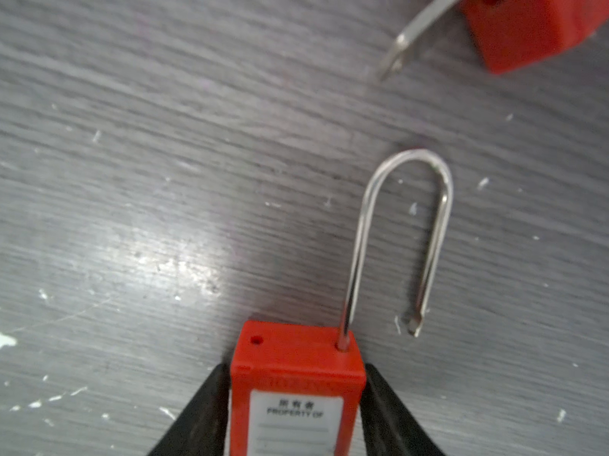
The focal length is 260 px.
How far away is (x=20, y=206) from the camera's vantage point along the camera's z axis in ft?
0.25

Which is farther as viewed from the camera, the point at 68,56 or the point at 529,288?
the point at 529,288

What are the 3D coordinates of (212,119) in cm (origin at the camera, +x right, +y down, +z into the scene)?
(-2.6, -2.8, 7.1)

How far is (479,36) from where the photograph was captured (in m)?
0.07

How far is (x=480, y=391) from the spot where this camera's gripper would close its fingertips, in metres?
0.07

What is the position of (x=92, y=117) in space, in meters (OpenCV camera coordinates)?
(-0.059, -0.029, 0.069)

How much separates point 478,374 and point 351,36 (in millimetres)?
118

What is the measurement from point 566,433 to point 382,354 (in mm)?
90

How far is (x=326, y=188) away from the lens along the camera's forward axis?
0.255ft

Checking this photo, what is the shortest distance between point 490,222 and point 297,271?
2.48 inches

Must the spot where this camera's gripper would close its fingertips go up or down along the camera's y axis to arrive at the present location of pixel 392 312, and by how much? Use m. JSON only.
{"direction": "up", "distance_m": 0.023}

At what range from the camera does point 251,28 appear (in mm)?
65

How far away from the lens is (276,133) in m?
0.07

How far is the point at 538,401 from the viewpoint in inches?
4.12

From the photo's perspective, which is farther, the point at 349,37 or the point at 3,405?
the point at 3,405

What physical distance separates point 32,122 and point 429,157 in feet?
0.37

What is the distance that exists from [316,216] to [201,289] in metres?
0.04

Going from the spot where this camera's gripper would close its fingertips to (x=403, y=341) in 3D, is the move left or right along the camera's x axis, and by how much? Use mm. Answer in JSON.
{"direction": "right", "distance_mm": 40}

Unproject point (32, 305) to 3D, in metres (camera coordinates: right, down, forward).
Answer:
(-0.093, 0.025, 0.084)

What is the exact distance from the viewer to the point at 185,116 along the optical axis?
0.231 feet

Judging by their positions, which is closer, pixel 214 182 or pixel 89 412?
pixel 214 182

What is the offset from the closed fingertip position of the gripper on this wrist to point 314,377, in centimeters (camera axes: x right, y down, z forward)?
(0.7, -1.1, -2.1)

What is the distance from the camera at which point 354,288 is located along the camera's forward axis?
86mm

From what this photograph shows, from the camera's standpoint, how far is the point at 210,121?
0.07 m

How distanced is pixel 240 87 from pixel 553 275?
0.12m
